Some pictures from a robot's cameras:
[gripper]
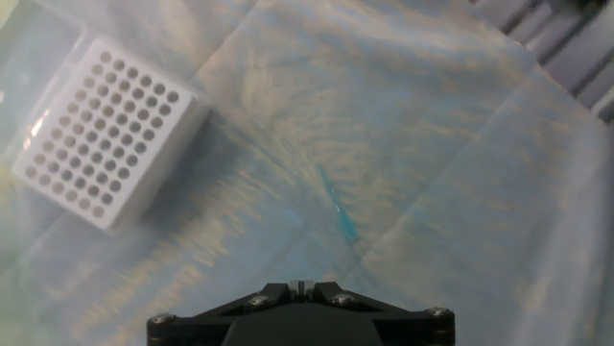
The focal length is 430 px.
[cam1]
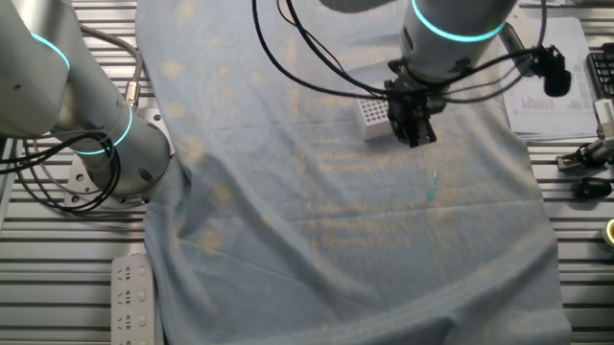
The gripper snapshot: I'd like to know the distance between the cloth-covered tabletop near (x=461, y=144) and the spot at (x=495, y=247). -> Approximately 9.3 centimetres
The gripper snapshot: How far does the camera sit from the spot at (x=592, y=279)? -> Approximately 37.3 centimetres
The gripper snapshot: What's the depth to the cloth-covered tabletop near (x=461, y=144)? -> Approximately 37.3 centimetres
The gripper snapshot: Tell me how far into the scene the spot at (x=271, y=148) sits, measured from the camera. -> Approximately 36.3 centimetres
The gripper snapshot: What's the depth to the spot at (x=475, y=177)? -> Approximately 37.4 centimetres
